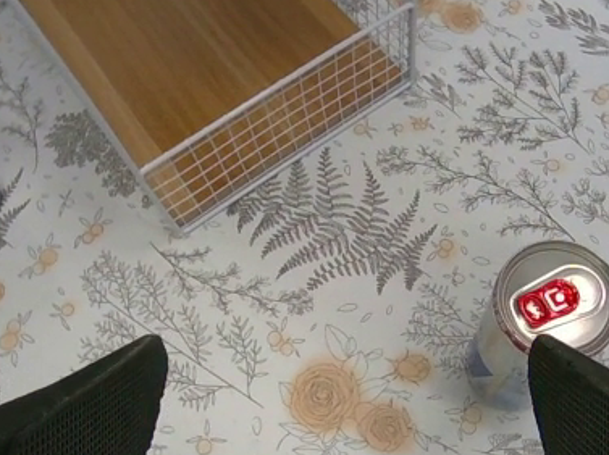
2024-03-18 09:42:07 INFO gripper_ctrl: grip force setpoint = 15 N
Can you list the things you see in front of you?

A drink can with a red tab, a white wire basket with a wooden base, and a surface covered in a floral pattern.

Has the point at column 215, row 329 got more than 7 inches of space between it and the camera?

Yes.

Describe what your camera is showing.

I see a can with a red tab standing near my gripper on a floral-patterned surface, with a white wire-sided basket with a wooden base at the top.

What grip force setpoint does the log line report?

15 N

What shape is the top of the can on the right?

Round.

